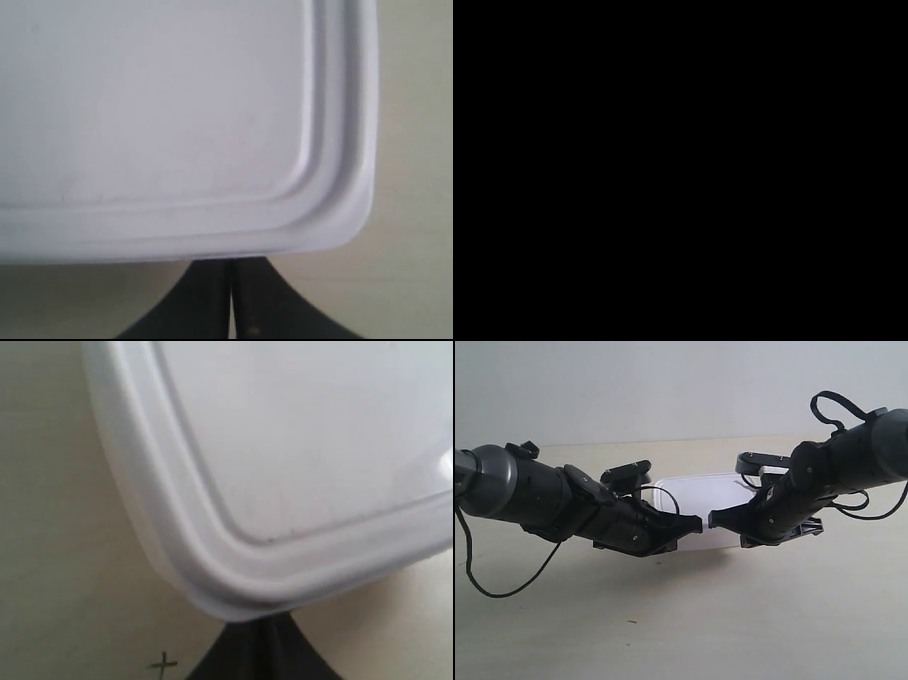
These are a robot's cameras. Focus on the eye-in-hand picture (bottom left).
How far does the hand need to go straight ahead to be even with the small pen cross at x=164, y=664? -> 1.9 centimeters
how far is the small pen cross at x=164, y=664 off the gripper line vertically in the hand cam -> down by 2.8 centimeters
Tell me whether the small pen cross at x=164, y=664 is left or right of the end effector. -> left
